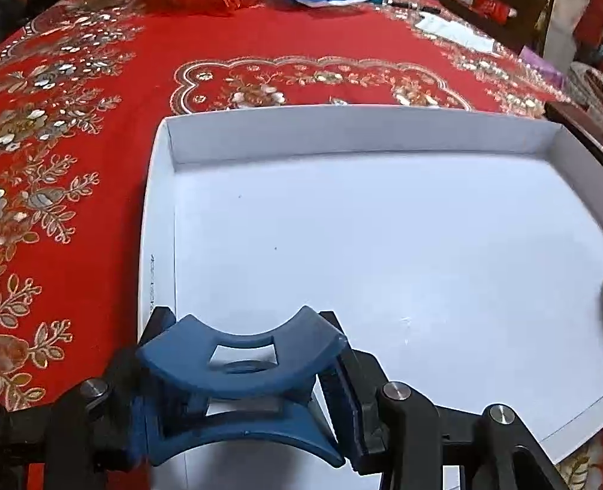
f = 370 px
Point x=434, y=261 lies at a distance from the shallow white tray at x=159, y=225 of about 138mm.
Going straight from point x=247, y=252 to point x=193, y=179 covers 61mm.
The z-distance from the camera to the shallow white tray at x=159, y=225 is 155mm.
